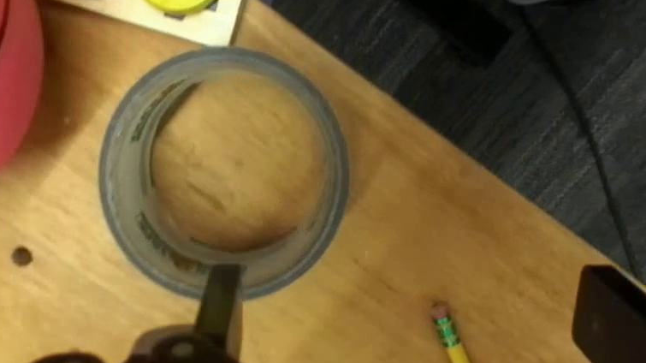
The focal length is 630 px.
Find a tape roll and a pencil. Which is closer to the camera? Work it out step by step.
Tape roll: at (170, 257), depth ≈ 24.3 cm
Pencil: at (440, 310), depth ≈ 27.7 cm
Comparison: 24.3 < 27.7
Closer: tape roll
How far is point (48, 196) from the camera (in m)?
0.278
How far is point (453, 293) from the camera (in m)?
0.280
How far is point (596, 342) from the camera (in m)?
0.152
